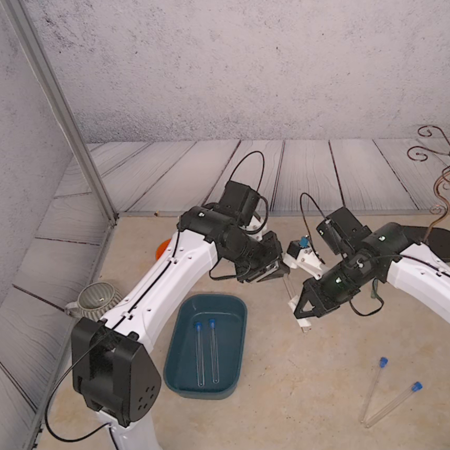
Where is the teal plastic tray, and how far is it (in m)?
(206, 349), 0.937 m
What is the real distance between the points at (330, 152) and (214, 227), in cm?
62.2
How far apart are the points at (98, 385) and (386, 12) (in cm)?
88.3
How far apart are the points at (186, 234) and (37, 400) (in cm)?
64.5
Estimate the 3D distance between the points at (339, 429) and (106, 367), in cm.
52.9
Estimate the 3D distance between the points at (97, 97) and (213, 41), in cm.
33.1
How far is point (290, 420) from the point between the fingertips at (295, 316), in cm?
24.4
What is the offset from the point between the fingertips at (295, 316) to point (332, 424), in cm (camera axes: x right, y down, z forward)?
8.1, 24.0, 6.6
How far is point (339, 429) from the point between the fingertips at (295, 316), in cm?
27.2
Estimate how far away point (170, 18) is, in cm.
85.1
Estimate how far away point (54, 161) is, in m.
0.983
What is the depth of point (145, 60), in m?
0.920
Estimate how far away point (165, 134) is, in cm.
106.7
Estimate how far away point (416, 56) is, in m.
0.914
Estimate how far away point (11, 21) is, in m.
0.821
